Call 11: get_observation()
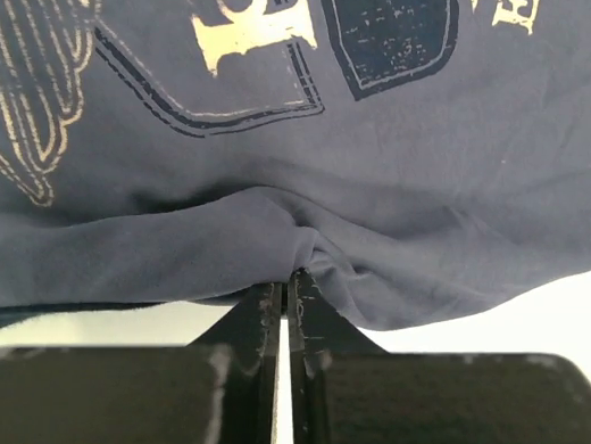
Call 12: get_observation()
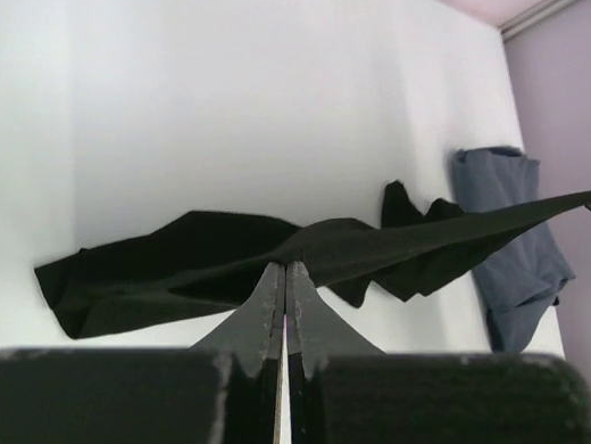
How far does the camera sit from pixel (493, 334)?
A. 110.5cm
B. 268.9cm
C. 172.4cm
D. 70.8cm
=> D
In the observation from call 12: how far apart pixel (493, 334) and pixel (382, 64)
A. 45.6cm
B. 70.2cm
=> A
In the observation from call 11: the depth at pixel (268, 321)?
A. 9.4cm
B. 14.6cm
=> A
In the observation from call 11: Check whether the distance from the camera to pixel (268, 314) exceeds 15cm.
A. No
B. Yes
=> A
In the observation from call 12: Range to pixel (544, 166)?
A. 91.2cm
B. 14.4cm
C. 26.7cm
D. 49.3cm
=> A
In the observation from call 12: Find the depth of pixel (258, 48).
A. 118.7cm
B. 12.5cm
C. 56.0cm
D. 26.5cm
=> C
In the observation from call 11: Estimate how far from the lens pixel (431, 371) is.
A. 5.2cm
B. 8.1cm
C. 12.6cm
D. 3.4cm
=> D
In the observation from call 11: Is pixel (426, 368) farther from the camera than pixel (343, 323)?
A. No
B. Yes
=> A
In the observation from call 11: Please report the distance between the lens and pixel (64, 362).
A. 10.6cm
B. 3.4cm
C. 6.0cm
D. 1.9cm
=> B
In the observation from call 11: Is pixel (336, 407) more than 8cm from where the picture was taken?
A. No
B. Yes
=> A
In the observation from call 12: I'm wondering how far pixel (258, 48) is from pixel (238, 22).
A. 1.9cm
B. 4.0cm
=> B
